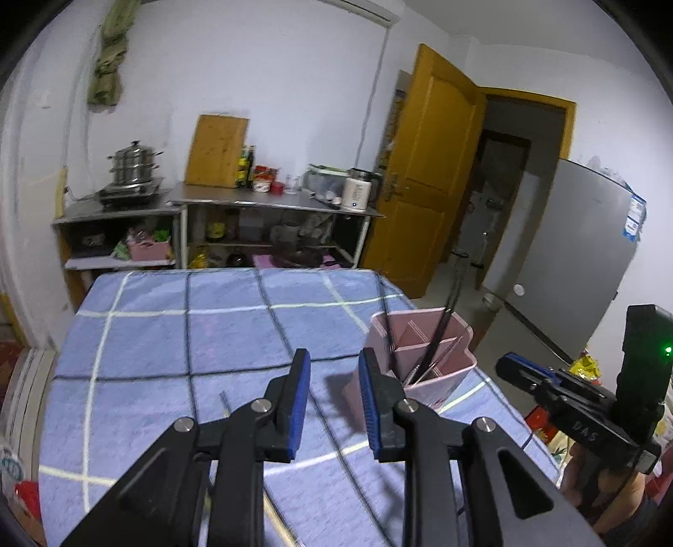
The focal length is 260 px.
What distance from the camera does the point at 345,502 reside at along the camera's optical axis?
21.5 cm

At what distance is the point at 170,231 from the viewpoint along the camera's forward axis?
3.434 ft

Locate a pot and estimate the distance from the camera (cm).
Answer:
(132, 164), 84.3 cm

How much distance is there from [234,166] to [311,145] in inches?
20.46

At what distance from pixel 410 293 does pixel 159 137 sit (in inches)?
87.06

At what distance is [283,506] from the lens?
0.198m

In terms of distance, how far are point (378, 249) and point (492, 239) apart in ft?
9.328

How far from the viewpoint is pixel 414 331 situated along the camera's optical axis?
1.091 ft

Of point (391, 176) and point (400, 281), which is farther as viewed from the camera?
point (400, 281)

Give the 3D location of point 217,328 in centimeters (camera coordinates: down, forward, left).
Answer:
(6.8, 40.9, 19.7)

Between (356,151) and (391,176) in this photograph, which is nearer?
(391,176)

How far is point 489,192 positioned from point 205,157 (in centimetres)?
373.8

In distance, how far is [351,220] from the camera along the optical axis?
1.700m

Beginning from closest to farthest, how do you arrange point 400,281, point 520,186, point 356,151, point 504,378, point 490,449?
1. point 490,449
2. point 504,378
3. point 356,151
4. point 400,281
5. point 520,186

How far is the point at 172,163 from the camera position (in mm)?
1180

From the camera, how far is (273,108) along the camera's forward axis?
49.70 inches

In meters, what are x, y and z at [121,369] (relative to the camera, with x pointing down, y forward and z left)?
(0.116, 0.270, 0.307)

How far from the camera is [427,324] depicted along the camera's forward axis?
0.360 meters
